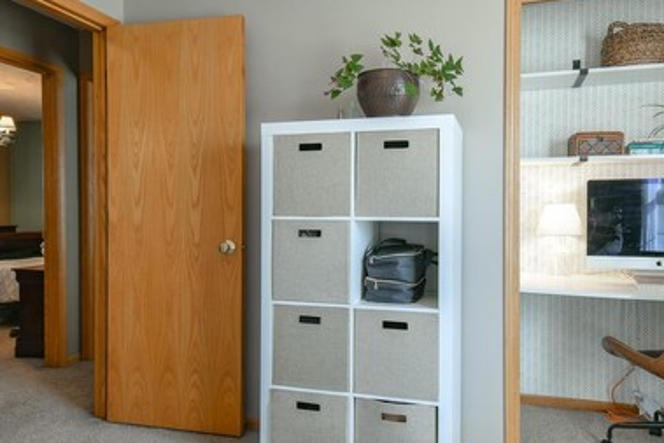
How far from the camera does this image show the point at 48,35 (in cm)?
359

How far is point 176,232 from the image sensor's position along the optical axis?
2.56 metres

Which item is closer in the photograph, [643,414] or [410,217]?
[410,217]

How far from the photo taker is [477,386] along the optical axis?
7.13 ft

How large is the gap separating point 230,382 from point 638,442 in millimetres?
2028

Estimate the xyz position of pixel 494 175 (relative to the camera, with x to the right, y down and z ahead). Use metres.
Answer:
(0.74, -0.21, 2.14)

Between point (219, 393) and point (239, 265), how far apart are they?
647mm

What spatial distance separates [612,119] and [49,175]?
12.5ft

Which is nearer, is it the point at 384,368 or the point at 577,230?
the point at 384,368

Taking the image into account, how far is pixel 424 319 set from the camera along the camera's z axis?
186 centimetres

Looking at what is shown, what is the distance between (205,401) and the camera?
252cm

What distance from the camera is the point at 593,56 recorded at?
2.65m

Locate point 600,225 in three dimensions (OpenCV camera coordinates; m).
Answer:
(1.45, 0.02, 2.52)

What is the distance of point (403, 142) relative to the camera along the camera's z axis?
188 cm

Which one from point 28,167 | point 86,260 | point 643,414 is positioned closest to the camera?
point 643,414

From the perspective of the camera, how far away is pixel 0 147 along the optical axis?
8259 mm

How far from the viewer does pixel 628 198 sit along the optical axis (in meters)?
2.47

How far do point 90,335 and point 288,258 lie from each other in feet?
8.23

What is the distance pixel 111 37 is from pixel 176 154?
75 cm

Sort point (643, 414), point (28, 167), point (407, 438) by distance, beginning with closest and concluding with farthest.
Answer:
1. point (407, 438)
2. point (643, 414)
3. point (28, 167)

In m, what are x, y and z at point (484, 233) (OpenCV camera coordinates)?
(0.70, 0.05, 2.16)

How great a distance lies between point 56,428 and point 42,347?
1484mm
